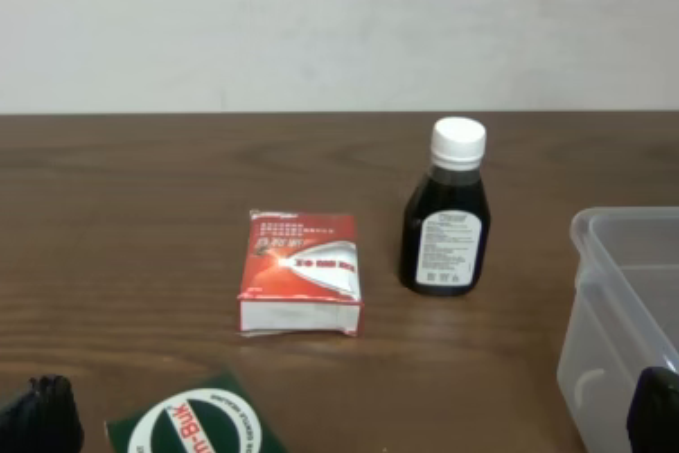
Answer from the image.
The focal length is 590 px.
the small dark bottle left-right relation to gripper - Right
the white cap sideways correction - 7 cm to the right
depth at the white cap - 33 cm
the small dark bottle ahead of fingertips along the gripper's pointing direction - 23 cm
